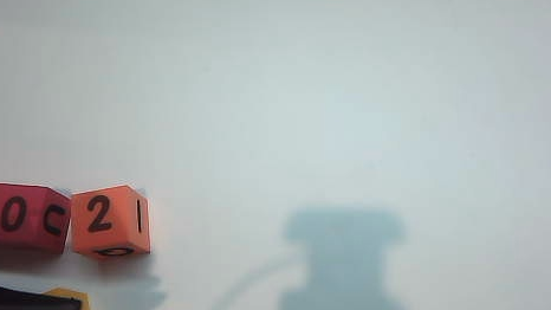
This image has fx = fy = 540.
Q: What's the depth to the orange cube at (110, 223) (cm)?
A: It's roughly 45.4 centimetres from the lens.
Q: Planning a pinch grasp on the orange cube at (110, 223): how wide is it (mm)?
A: That'd be about 66 millimetres.
